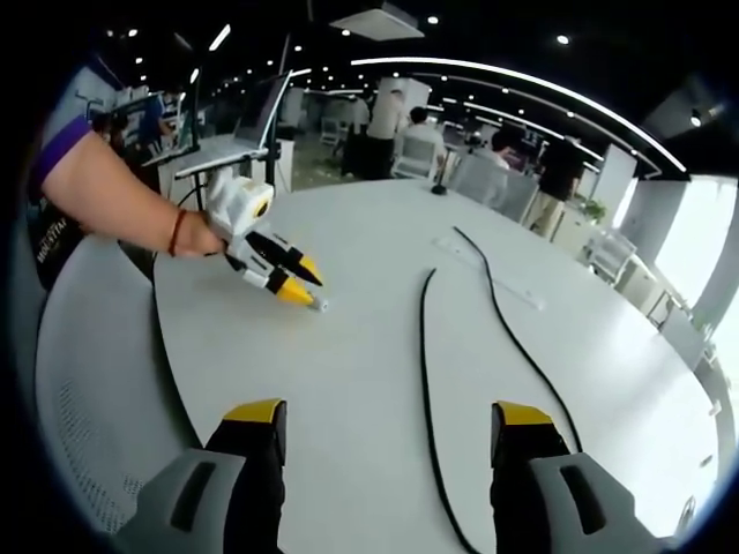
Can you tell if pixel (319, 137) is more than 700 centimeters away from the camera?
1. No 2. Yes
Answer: 1
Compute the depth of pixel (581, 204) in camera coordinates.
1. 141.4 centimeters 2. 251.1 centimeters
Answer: 2
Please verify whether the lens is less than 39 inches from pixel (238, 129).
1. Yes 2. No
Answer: 1
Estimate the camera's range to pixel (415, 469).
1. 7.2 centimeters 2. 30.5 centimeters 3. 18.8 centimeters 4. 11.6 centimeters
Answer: 3
